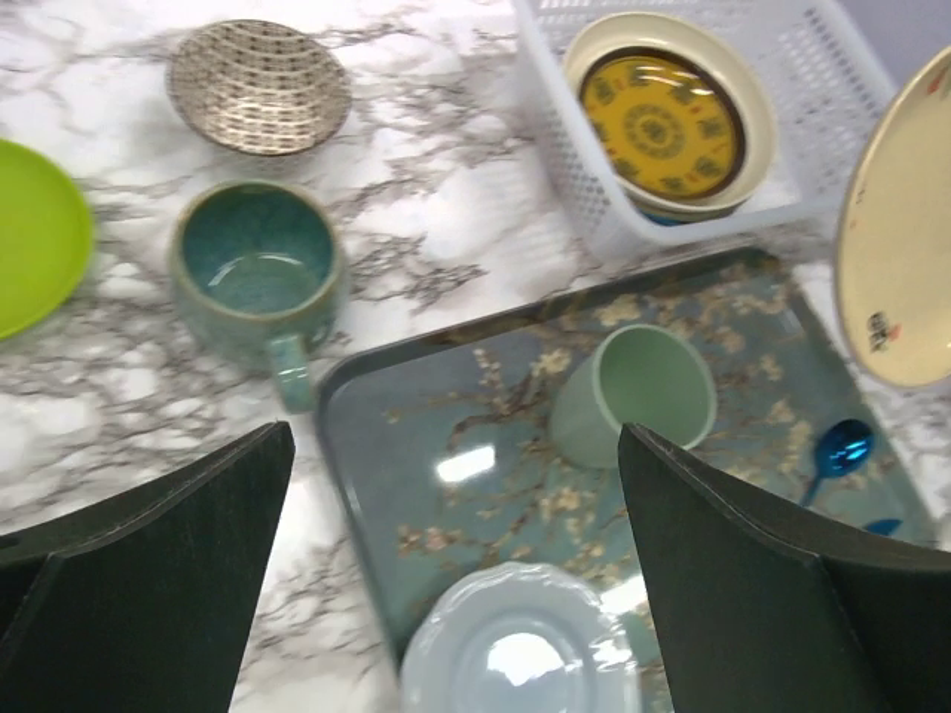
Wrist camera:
Q1. Is the lime green plate at pixel column 45, row 211 to the right of the cream plate at pixel column 893, row 266 or to the left of it, in the image?
A1. Left.

Q2. Which way along the image's horizontal axis does the dark teal mug need to go to meet the cream plate at pixel column 893, row 266? Reply with left or right.
A2. Right.

